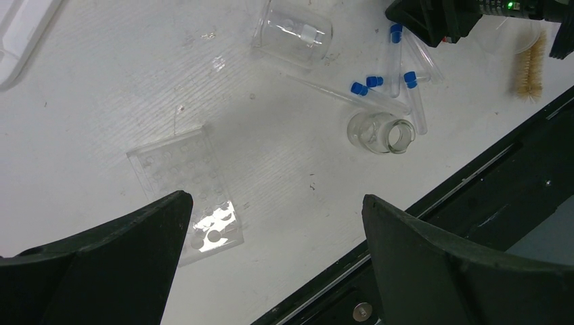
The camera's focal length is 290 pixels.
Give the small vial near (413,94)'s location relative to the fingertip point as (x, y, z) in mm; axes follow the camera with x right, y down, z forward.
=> [166, -107, 218]
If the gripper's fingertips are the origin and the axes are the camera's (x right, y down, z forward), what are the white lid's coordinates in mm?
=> [-233, -154, 115]
